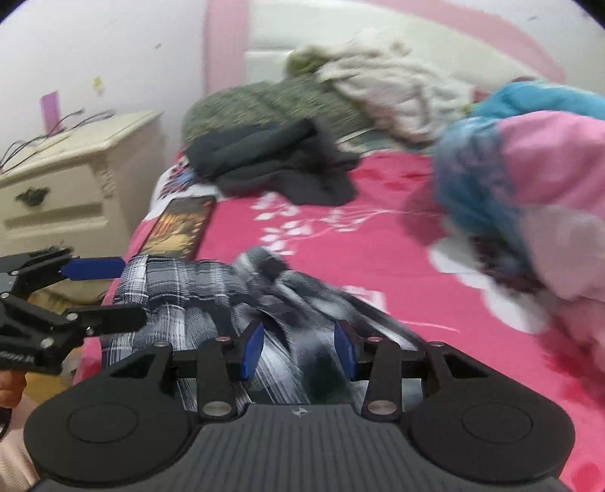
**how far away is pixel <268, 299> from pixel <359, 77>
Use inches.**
21.2 inches

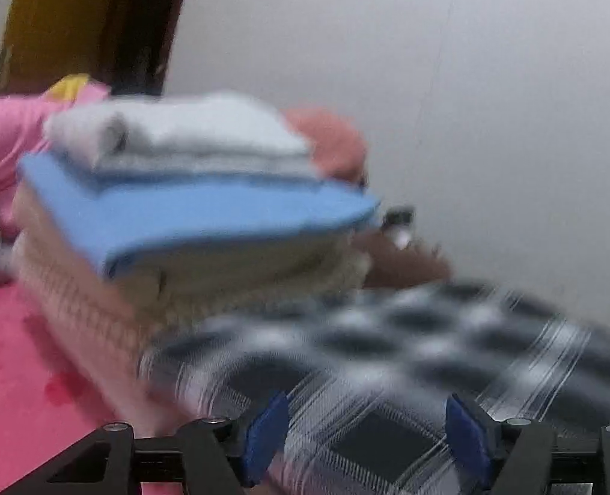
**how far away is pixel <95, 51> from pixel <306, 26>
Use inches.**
57.9 inches

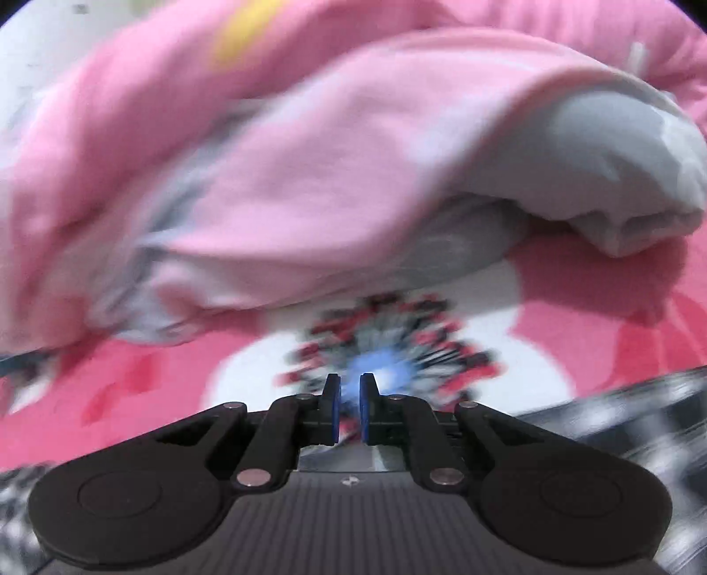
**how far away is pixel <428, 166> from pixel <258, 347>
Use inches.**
6.7 inches

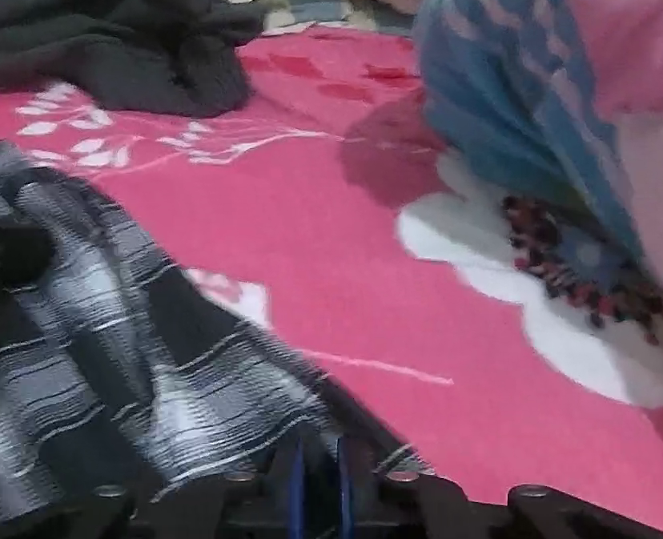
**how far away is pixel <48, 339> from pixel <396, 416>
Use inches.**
5.0 inches

